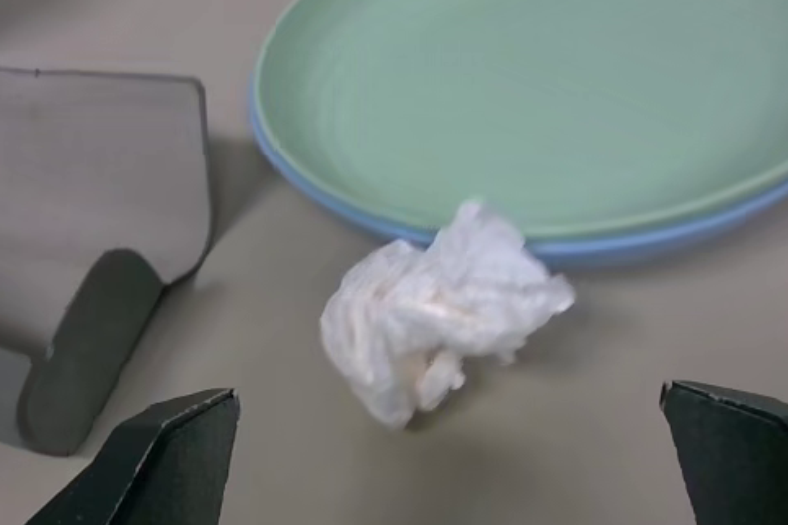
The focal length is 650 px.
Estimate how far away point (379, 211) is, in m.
0.16
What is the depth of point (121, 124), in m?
0.19
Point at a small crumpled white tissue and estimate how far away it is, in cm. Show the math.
Location: (438, 313)
Endpoints: (338, 370), (531, 252)
Span in pixels = √((531 − 338)² + (370 − 252)²) = 226 px
Actual span ≈ 5.1 cm
Distance from the camera = focal length × actual span ÷ span in pixels = 650 × 5.1 ÷ 226 = 14.7 cm
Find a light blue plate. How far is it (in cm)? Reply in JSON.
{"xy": [612, 248], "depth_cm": 14.5}
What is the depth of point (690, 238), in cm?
14.9
